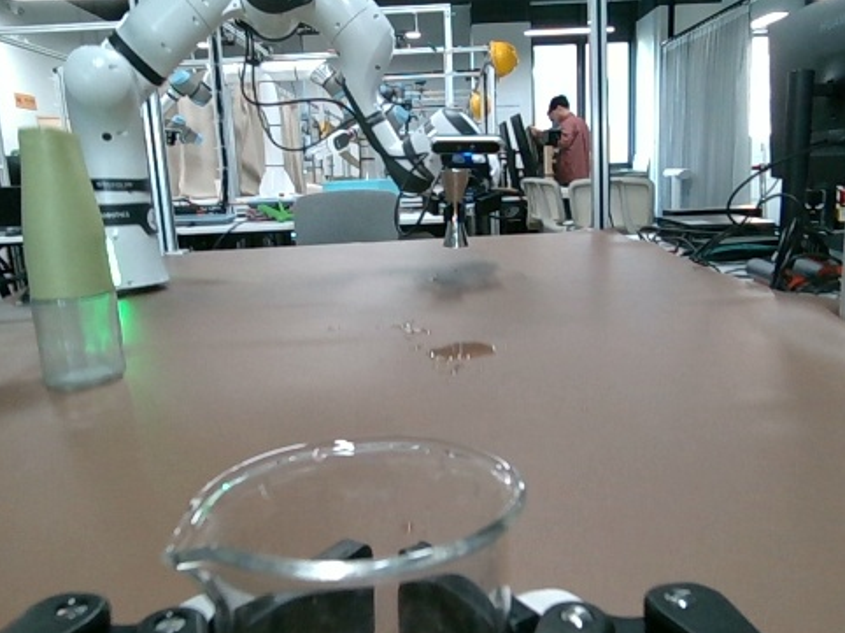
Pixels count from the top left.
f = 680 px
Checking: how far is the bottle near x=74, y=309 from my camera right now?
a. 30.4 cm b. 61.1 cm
b
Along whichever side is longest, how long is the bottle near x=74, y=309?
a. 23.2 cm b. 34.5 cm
a
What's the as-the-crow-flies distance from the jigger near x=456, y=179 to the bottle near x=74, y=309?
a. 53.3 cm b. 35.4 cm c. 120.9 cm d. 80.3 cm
a
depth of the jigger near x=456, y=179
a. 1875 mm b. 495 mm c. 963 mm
c
